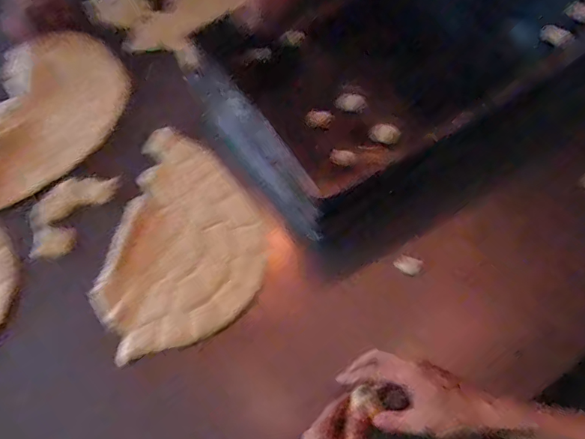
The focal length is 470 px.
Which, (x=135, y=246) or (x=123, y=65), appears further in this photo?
(x=123, y=65)

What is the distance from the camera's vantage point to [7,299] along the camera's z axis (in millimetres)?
664

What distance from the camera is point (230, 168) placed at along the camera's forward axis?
29.48 inches

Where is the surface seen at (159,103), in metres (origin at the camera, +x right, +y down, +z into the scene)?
(-0.236, -0.204, 0.824)

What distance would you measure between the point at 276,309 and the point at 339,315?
3.67 inches

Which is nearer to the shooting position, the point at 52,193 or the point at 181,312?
the point at 181,312

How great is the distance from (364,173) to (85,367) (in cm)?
47.8

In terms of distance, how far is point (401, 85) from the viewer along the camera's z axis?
26.84 inches

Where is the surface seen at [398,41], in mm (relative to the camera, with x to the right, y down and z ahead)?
(147, -246, 647)

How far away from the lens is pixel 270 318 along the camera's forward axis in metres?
0.682

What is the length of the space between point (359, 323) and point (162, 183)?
0.375 meters

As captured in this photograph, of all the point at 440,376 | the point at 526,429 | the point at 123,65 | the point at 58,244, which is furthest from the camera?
the point at 123,65

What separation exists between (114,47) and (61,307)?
0.506 meters

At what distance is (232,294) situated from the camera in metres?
0.649

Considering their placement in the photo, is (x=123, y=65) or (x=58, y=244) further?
(x=123, y=65)

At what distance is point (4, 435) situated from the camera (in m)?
0.605

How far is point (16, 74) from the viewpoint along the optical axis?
86.0 cm

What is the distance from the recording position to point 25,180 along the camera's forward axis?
73.1 cm

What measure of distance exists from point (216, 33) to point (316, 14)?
0.152 m

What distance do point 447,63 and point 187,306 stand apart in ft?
1.580

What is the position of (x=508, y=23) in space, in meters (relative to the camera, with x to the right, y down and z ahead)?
(0.242, -0.219, 0.522)

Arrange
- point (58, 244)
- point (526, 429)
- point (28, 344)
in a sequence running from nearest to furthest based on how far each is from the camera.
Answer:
point (526, 429) < point (28, 344) < point (58, 244)

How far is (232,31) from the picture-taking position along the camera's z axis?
71.0 cm
